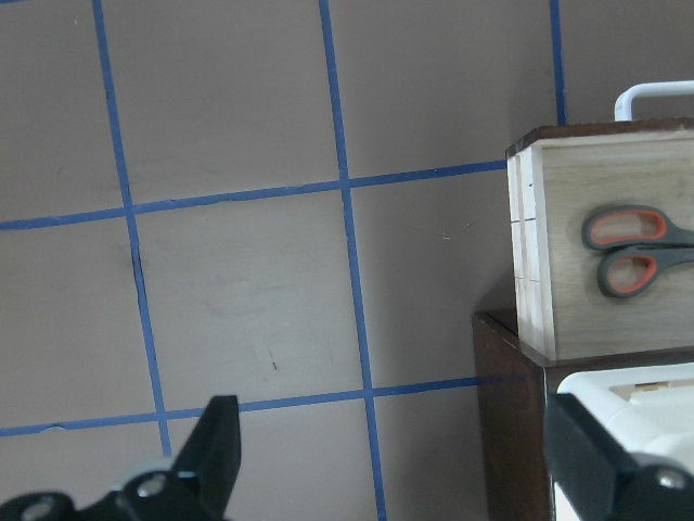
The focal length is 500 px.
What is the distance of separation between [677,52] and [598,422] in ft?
1.893

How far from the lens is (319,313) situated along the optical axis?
22.13 inches

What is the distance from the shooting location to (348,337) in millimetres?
563

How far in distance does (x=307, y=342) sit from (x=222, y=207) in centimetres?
17.7

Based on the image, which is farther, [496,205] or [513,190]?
[496,205]

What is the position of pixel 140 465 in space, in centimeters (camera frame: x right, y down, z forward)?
(-24.3, 23.6, 57.5)

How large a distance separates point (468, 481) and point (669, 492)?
0.525m

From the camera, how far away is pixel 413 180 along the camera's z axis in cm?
55.3

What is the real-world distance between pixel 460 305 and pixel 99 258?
1.338 feet

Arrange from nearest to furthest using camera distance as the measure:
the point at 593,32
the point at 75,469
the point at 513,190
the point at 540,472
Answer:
the point at 540,472 < the point at 513,190 < the point at 593,32 < the point at 75,469

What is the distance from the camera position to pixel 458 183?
1.812ft

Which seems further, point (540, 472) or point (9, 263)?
point (9, 263)

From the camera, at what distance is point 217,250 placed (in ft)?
1.837

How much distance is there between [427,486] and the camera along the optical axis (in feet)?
1.873

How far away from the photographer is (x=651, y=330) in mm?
436

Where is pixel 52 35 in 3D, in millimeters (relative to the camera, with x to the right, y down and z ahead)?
(-330, -247, 550)

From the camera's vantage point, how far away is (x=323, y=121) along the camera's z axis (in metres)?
0.551

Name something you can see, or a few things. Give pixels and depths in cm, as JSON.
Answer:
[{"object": "scissors", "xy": [634, 250], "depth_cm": 42.6}]
